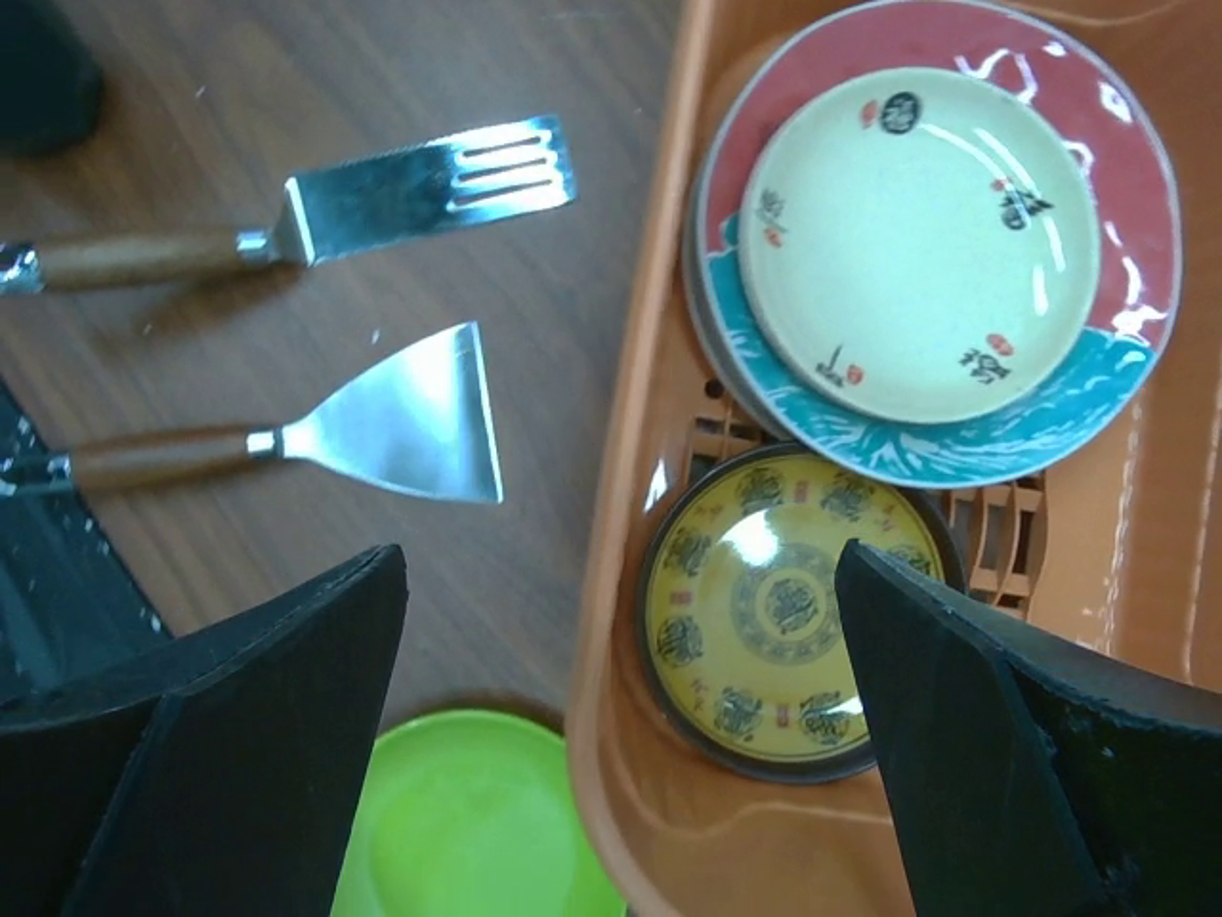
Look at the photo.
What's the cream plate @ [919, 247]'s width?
That'd be about 154 millimetres.

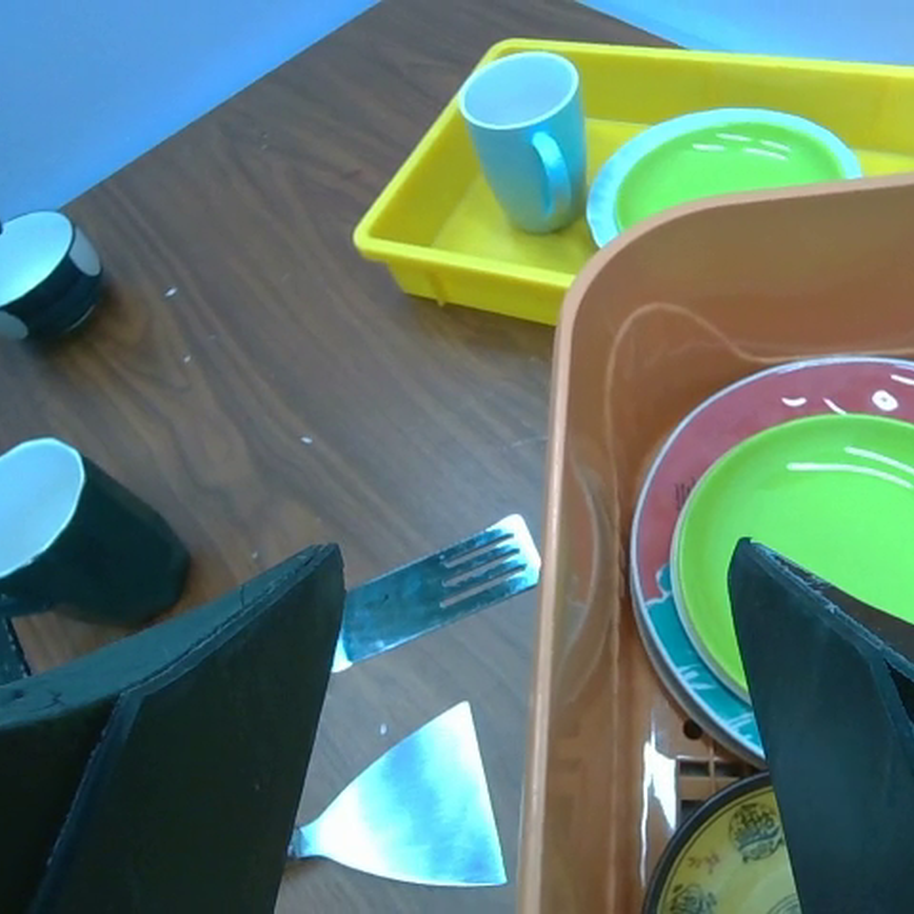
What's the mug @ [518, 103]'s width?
That'd be about 76 millimetres.

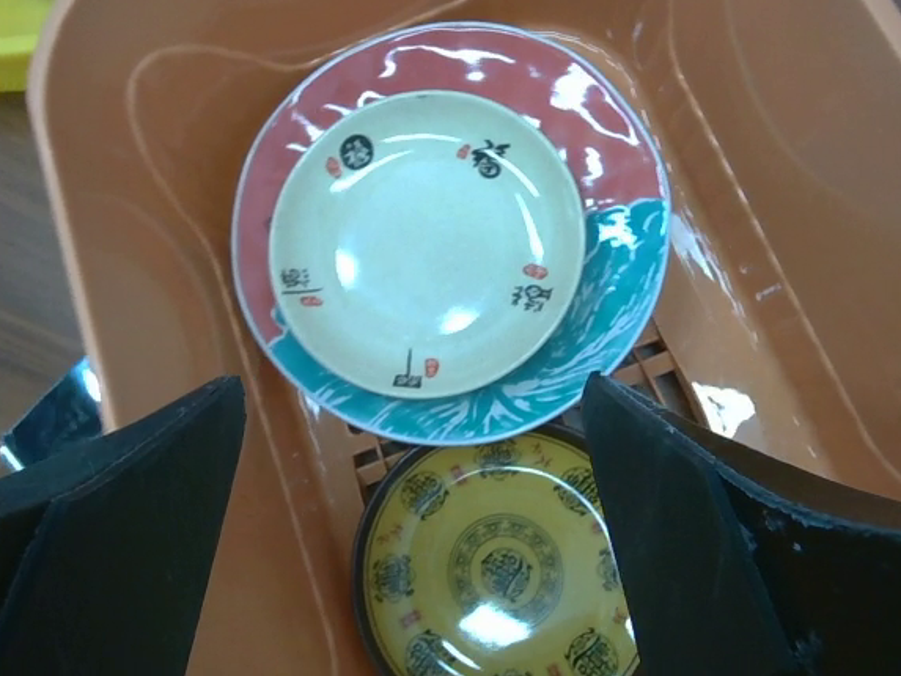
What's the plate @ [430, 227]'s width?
That'd be about 152 millimetres.

